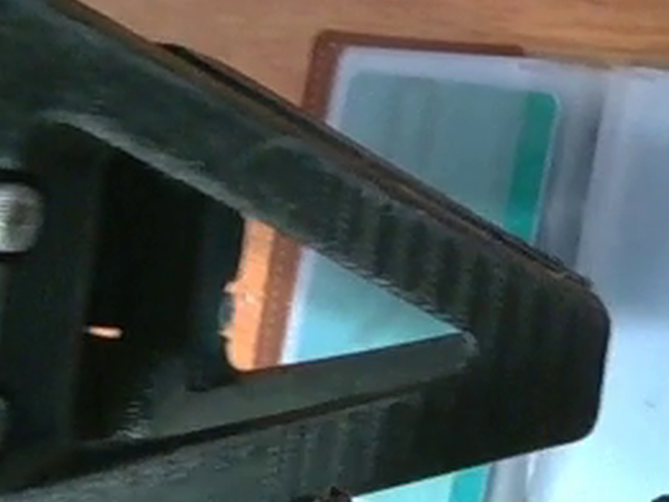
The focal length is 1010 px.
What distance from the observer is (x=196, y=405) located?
0.123 meters

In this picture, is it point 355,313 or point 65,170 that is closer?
point 65,170

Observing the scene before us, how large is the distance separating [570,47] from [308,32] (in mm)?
73

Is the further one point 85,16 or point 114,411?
point 114,411

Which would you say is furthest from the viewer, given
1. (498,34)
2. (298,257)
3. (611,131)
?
(298,257)

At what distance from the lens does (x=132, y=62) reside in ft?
0.335

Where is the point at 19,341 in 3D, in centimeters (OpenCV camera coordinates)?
(-3.1, 0.9, 10.7)

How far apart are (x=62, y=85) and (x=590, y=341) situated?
62mm

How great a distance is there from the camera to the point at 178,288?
131 millimetres

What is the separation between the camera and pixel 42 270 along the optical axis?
0.108 metres

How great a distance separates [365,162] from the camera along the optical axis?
4.71 inches

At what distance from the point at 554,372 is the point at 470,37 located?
116 millimetres

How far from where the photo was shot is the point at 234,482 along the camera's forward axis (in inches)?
4.19

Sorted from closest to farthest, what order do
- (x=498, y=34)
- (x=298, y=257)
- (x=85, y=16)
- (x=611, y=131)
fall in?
(x=85, y=16) < (x=611, y=131) < (x=498, y=34) < (x=298, y=257)

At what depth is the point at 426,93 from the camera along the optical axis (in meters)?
0.203

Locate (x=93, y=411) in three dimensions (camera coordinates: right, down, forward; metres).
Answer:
(-0.027, 0.018, 0.121)

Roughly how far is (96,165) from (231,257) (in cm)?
2.7

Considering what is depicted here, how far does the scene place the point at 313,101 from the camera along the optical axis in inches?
9.43

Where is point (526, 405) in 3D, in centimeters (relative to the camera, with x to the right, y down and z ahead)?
(2.1, 1.7, 11.0)

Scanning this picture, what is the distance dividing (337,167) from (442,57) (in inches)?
4.13

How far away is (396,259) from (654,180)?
0.078 meters

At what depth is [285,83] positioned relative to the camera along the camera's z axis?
0.246m

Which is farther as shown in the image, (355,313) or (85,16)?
(355,313)
